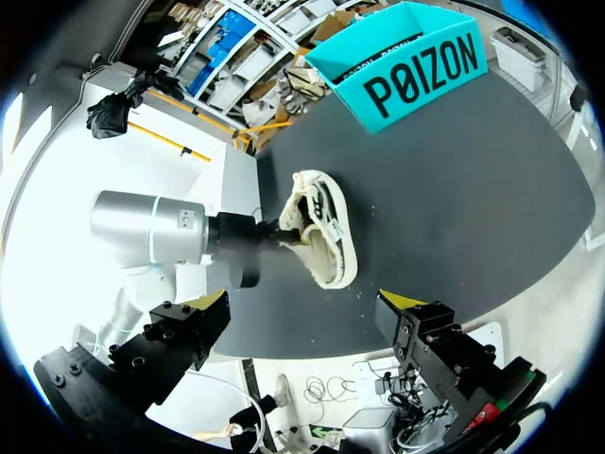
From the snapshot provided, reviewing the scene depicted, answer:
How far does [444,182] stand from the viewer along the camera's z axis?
276 millimetres

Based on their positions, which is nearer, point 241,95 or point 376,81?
point 376,81

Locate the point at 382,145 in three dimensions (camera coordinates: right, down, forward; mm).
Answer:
(167, -169, 379)

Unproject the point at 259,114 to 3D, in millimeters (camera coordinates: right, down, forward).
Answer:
(-573, -1411, 2253)

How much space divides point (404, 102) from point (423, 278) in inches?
13.48

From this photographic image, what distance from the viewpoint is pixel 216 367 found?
54.46 inches

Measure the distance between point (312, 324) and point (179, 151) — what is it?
2.113 meters

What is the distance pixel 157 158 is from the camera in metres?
1.488

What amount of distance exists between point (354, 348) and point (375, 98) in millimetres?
468

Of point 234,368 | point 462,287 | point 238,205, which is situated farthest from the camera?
point 234,368

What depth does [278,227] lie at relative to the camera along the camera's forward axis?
337 millimetres

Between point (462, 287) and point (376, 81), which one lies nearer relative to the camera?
point (462, 287)

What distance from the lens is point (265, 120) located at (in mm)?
2325

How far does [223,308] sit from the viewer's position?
0.101m

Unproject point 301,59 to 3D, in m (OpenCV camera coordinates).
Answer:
(-0.029, -1.641, 1.478)

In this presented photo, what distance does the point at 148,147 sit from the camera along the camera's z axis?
4.673ft

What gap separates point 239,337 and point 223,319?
0.524m

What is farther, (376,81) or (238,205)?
(238,205)

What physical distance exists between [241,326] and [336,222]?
0.430 metres

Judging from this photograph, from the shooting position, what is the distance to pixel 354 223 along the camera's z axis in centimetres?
37.9

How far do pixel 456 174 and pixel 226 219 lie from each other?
0.386 meters

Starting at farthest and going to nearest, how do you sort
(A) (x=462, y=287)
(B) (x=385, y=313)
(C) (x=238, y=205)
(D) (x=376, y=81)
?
(C) (x=238, y=205) → (D) (x=376, y=81) → (A) (x=462, y=287) → (B) (x=385, y=313)

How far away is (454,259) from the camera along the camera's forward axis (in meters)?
0.239
